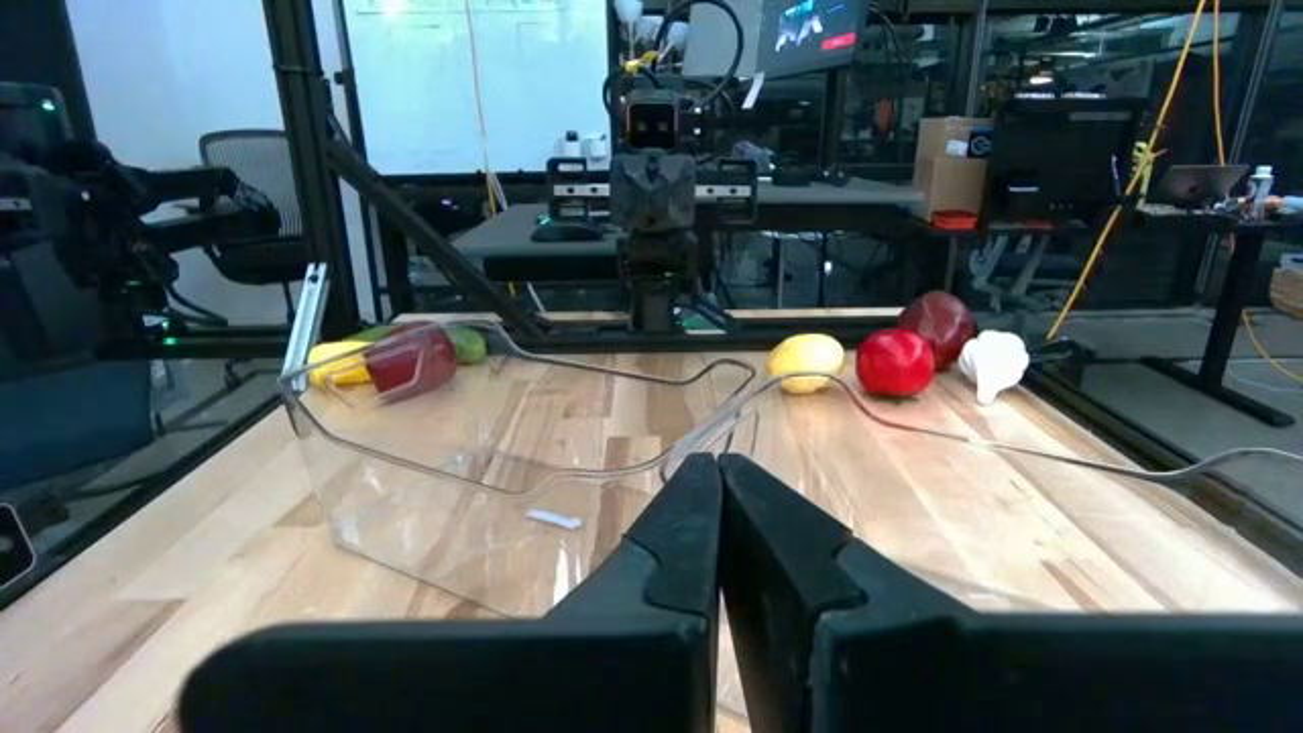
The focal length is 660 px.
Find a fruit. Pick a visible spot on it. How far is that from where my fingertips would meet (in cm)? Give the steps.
Where the fingertips would meet: pixel (727, 483), depth ≈ 10.9 cm
Fruit: pixel (892, 357), depth ≈ 60.9 cm
Forward = object depth − fingertip depth = 60.9 − 10.9 = 50.0 cm
Right of the fingertips ≈ 20.1 cm
Down from the fingertips ≈ -3.1 cm
Straight-line distance = √(forward² + right² + down²) = √(50.0² + 20.1² + (-3.1)²) = 54.0 cm
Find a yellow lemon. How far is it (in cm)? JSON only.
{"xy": [341, 373], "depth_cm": 64.7}
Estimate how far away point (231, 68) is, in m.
2.880
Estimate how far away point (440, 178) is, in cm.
313.3
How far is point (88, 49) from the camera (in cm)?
240.9
